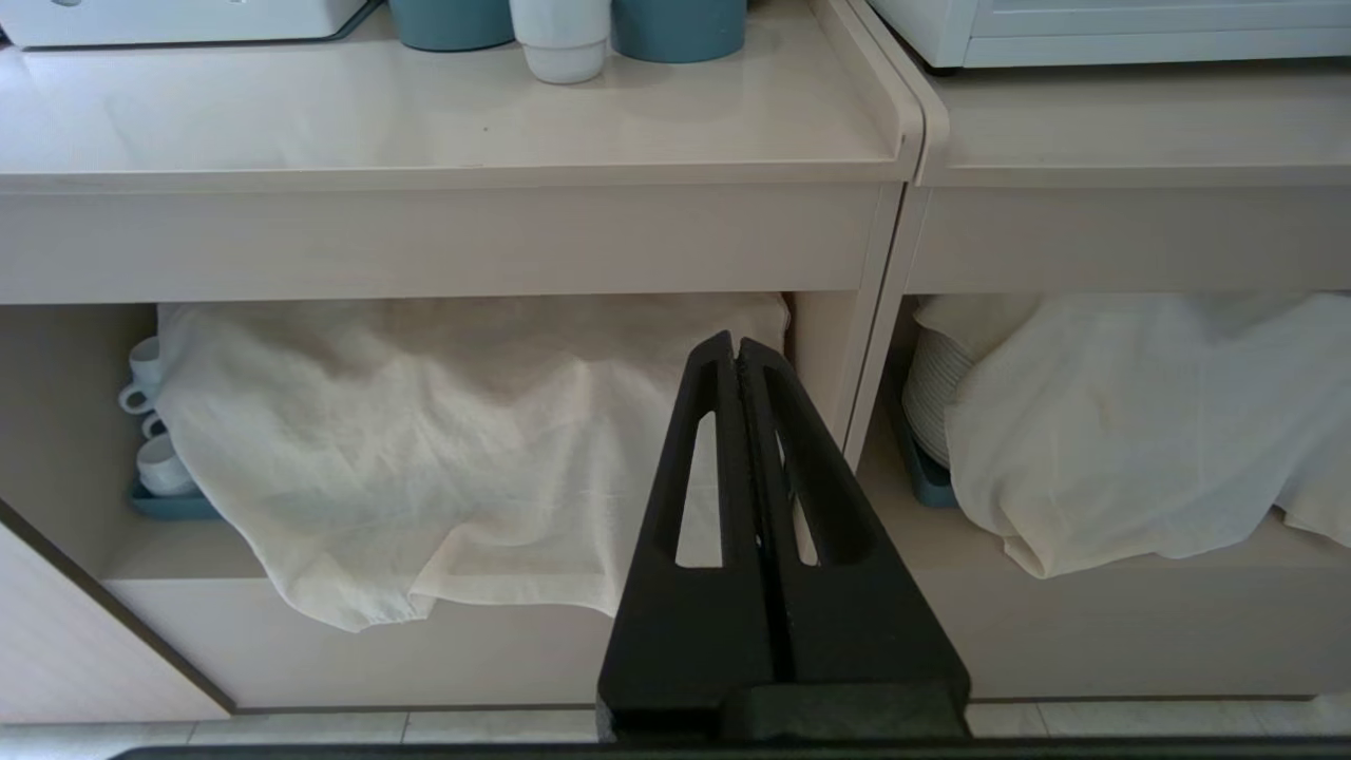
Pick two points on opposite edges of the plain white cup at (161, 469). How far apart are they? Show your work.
Actual span ≈ 7.0 cm
Opposite edges: (146, 442), (175, 495)
Span in pixels = sqrt((175 - 146)^2 + (495 - 442)^2) = 60 px
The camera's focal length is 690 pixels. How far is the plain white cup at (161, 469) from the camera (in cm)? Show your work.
Depth = focal length * actual span / span in pixels = 690 * 7.0 / 60 = 80.5 cm
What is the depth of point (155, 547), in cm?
80.4
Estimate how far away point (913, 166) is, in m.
0.43
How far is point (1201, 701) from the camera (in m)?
1.04
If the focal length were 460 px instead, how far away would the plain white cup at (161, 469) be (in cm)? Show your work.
Depth = focal length * actual span / span in pixels = 460 * 7.0 / 60 = 53.7 cm
